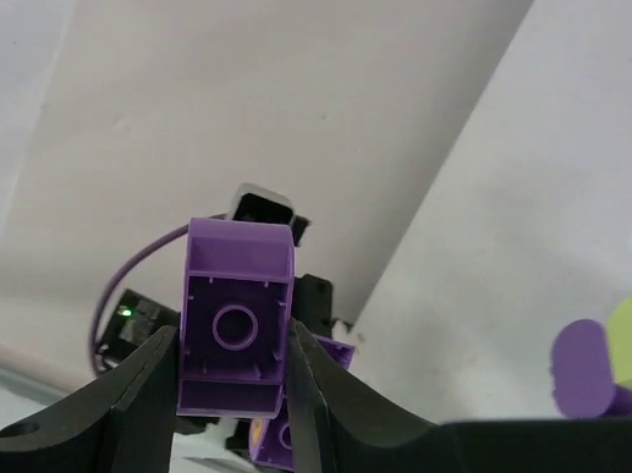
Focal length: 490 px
Input: If the camera image were flipped horizontally, on which side of the purple lego at column 238, row 260 would the yellow-green block at column 621, row 348 appear, right or left?
Output: left
Input: From the camera's view, which way should the gripper move to get away from the yellow-green block at column 621, row 348: left or right?
Output: left
